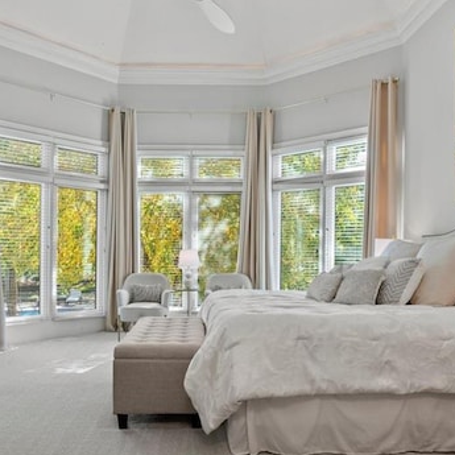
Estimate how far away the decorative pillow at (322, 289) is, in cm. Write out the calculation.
Edge pixels: (306, 297), (341, 273)
Actual span ≈ 30.9 cm
Span in the image = √((341 - 306)² + (297 - 273)²) = 42 px
Focal length ≈ 510 px
Depth = focal length · actual span / span in the image = 510 · 30.9 / 42 = 375.2 cm
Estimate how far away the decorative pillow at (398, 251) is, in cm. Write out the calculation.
Edge pixels: (383, 249), (420, 249)
Actual span ≈ 30.7 cm
Span in the image = 420 - 383 = 37 px
Depth = focal length · actual span / span in the image = 510 · 30.7 / 37 = 423.2 cm
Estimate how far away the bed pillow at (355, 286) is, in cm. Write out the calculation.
Edge pixels: (332, 301), (384, 271)
Actual span ≈ 40.4 cm
Span in the image = √((384 - 332)² + (301 - 271)²) = 60 px
Depth = focal length · actual span / span in the image = 510 · 40.4 / 60 = 343.4 cm
